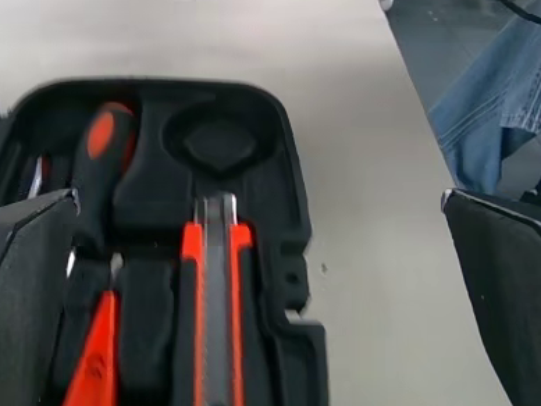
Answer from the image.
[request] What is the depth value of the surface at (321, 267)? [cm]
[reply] Estimated at 25.1 centimetres.
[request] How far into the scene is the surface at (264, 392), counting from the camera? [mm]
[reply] It's about 194 millimetres away.
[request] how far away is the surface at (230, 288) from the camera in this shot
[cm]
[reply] 21.4 centimetres, roughly.
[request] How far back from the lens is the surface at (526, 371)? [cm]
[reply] I'd say 8.2 centimetres.
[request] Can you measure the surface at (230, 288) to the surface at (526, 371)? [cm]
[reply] Around 14.2 centimetres.
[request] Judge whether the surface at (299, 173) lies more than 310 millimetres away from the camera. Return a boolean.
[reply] false
